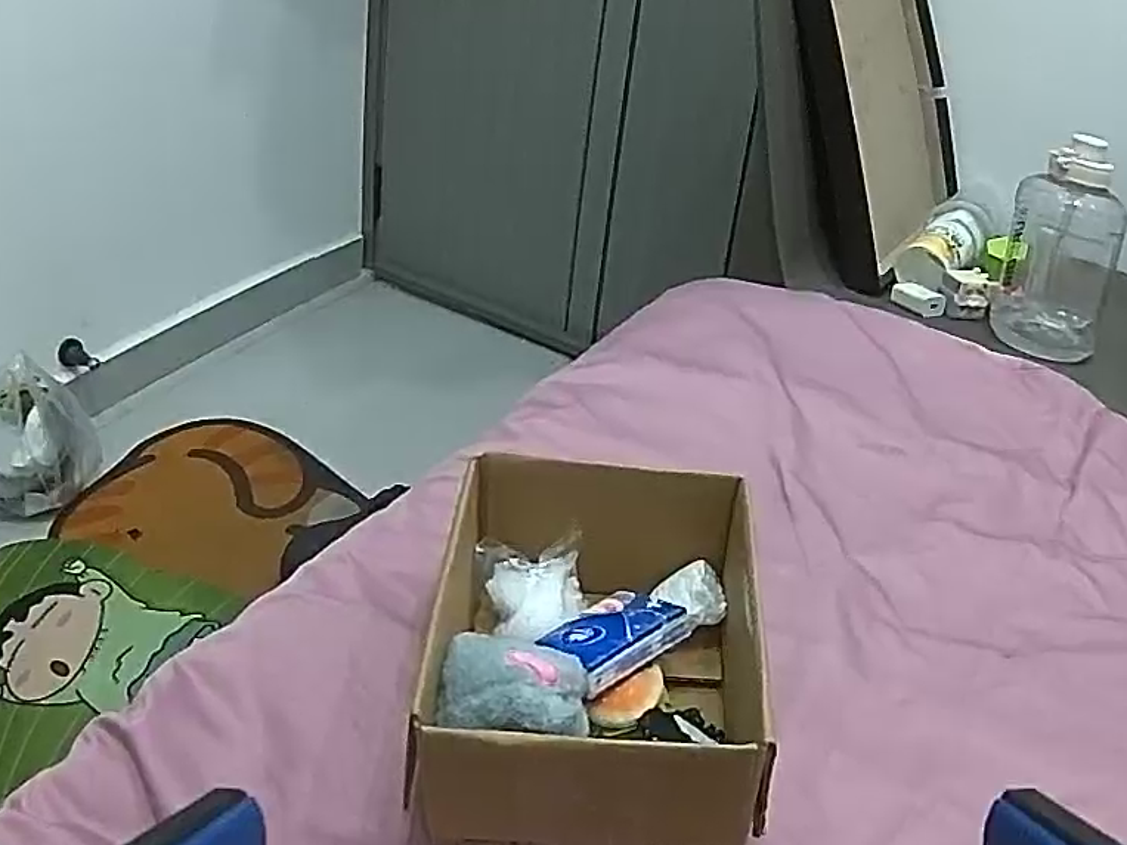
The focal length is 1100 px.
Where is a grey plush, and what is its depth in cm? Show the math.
Position in the image: (504, 686)
Endpoints: (439, 678), (586, 688)
Size in the image = √((586 - 439)² + (688 - 678)²) = 147 px
Physical size ≈ 6.5 cm
Depth = focal length · physical size / size in the image = 1100 · 6.5 / 147 = 48.6 cm
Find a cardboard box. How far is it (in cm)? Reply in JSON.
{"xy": [590, 801], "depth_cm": 46.8}
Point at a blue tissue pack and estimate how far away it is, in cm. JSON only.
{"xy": [627, 631], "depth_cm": 55.1}
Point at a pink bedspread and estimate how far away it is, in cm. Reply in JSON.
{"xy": [1011, 616], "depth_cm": 66.5}
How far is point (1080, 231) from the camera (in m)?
0.972
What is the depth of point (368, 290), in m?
1.893
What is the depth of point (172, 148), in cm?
144.2
